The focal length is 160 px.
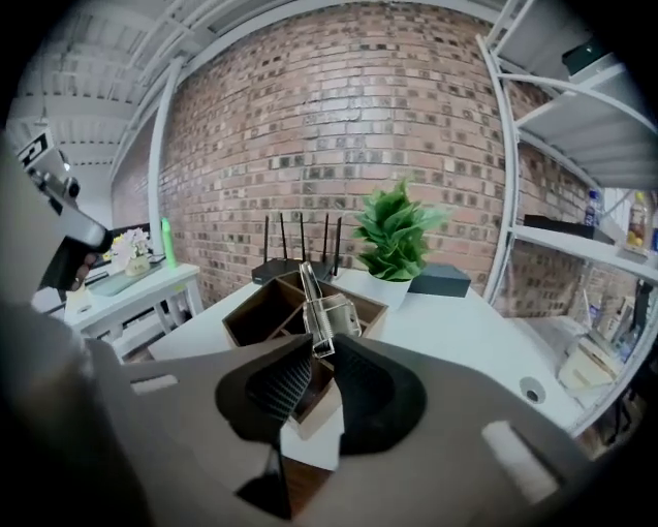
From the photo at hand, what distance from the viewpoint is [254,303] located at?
9.95 inches

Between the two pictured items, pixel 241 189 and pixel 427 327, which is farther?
pixel 241 189

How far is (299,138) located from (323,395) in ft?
2.61

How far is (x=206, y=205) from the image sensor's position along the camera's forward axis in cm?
79.1

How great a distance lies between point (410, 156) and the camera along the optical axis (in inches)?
18.54

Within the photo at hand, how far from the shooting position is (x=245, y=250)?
79.0 cm

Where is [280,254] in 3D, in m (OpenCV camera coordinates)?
(-0.236, -0.042, 0.736)

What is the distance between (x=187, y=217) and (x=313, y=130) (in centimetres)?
105.9

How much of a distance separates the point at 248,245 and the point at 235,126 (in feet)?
2.22

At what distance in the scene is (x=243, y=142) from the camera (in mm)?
615

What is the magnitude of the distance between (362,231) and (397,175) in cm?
37.2

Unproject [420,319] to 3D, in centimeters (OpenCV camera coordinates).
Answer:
(22.3, 13.8, 33.8)

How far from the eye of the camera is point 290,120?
53.3cm

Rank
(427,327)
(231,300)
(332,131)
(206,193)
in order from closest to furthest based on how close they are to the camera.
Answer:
(427,327)
(231,300)
(332,131)
(206,193)

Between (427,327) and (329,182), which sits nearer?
(427,327)

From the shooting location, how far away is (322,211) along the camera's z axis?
62.4 cm

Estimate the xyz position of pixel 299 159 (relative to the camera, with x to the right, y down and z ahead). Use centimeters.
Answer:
(-12.7, -44.3, 58.3)

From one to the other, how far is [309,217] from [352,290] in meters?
0.36

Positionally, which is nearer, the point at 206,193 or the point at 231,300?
the point at 231,300

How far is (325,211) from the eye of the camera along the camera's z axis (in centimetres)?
62.0

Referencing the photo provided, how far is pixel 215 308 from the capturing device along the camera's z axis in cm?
34.2

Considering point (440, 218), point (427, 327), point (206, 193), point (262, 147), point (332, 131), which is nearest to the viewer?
point (440, 218)

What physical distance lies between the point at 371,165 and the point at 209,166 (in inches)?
36.86
